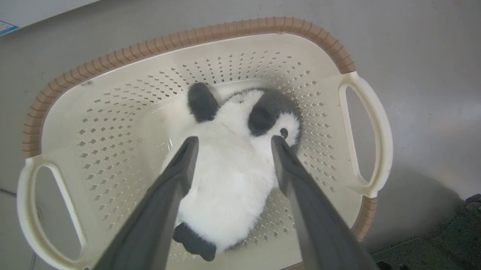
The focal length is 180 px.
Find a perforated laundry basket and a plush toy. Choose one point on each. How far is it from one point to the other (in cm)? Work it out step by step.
Perforated laundry basket: at (107, 114), depth ≈ 23.1 cm
Plush toy: at (236, 126), depth ≈ 22.5 cm
Gap in the image plane ≈ 16.3 cm
Depth gap = 23.1 - 22.5 = 0.6 cm
Total distance = √(gap in the image plane² + depth gap²) = √(16.3² + 0.6²) = 16.3 cm
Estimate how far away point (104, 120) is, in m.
0.23
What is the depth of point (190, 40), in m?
0.16
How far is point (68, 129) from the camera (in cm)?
18.3
